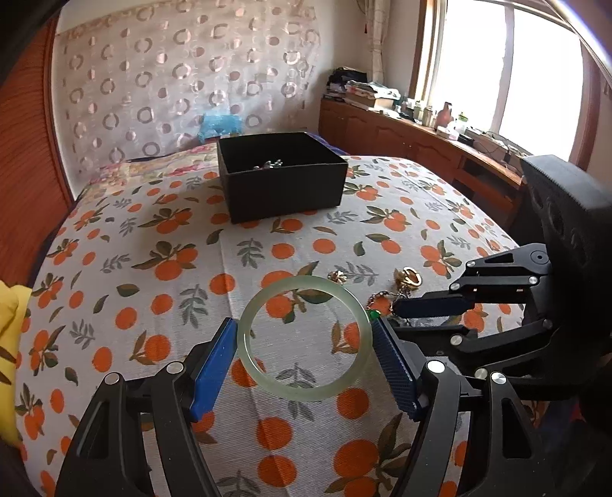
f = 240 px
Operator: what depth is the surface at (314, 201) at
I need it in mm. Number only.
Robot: 251
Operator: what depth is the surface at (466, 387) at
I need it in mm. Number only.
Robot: 61
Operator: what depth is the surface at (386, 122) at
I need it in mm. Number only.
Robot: 1395
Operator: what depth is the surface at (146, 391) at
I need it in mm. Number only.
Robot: 57
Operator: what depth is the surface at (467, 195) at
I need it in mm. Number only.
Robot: 1088
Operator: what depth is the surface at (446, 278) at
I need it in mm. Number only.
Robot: 205
